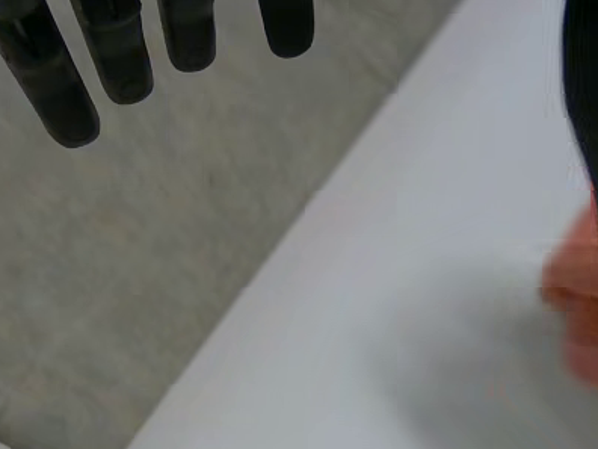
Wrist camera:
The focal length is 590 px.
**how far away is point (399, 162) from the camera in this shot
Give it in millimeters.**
495 millimeters

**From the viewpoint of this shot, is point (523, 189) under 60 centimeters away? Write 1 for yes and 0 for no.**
1

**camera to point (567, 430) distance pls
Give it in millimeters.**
199 millimeters

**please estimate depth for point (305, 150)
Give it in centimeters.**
64.6 centimeters

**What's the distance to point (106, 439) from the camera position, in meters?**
0.648 meters

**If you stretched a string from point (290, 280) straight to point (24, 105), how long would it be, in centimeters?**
30.8 centimeters

